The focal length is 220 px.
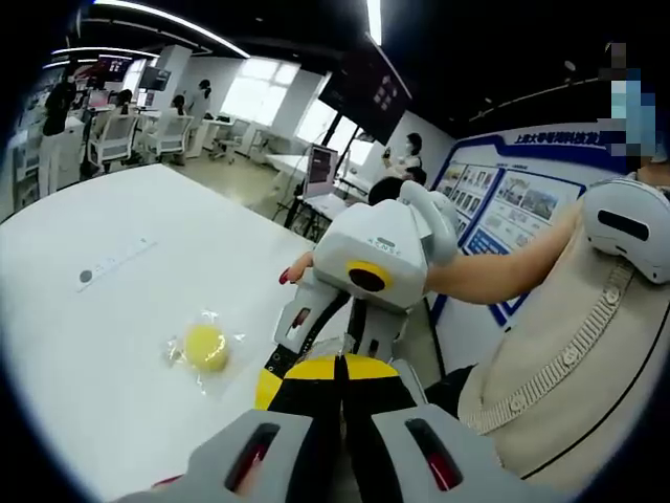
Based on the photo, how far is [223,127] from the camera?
378.9 cm

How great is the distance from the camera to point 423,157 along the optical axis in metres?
4.188

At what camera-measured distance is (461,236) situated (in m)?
2.420

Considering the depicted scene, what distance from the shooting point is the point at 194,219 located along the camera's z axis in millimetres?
622

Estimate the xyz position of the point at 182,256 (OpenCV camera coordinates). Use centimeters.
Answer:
(-40.8, 1.2, 47.3)

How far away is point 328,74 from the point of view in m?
3.804

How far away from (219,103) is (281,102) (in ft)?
5.535

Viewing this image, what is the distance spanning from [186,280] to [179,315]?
0.108 meters

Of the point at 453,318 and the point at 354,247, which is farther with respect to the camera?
the point at 453,318

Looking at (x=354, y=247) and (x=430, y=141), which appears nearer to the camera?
(x=354, y=247)

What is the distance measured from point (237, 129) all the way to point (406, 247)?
523.4cm

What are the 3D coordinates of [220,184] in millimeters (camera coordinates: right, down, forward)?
(-1781, -999, 2876)

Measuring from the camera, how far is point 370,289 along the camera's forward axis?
12.7 centimetres

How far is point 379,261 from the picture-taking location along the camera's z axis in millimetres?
111

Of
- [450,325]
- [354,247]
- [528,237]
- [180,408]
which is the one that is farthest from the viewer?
[450,325]

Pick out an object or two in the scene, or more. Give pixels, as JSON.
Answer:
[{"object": "clear bag", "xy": [204, 347]}, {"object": "white table", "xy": [94, 314]}]

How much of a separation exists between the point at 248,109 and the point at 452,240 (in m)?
5.690

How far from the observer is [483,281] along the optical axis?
256 millimetres
